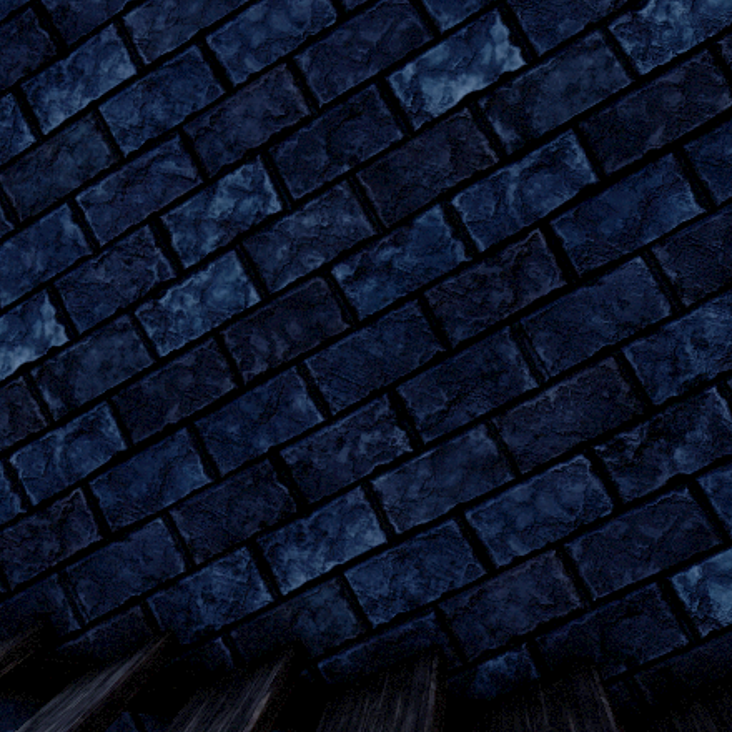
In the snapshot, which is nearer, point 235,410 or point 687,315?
point 687,315

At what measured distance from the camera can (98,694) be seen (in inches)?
54.7

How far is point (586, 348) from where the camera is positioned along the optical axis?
1335 mm

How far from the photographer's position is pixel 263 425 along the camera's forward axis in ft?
5.02

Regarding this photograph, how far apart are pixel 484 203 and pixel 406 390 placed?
0.54 meters

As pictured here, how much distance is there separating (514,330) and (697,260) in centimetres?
49

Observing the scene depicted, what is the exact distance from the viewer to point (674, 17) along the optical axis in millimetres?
1227

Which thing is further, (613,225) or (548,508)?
(548,508)

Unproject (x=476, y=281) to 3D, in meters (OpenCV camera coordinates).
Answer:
(0.30, -0.23, 1.38)

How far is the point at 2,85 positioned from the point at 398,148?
3.98ft

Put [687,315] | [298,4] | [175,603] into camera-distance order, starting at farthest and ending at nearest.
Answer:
1. [175,603]
2. [298,4]
3. [687,315]

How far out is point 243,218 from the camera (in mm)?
1500

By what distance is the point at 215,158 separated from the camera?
1.50 meters

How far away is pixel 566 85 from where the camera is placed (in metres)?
1.29

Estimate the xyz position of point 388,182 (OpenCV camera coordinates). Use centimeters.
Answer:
(7, -50, 141)

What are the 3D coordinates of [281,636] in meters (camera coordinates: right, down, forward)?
(-0.22, 0.75, 1.57)

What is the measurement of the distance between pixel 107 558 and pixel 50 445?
0.37 m

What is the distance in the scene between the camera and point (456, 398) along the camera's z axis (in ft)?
4.64

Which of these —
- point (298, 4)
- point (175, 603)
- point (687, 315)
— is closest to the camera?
point (687, 315)

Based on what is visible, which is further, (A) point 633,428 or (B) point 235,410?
(B) point 235,410

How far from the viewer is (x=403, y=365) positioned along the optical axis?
1438 mm

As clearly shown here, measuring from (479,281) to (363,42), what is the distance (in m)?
0.73

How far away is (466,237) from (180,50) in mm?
976
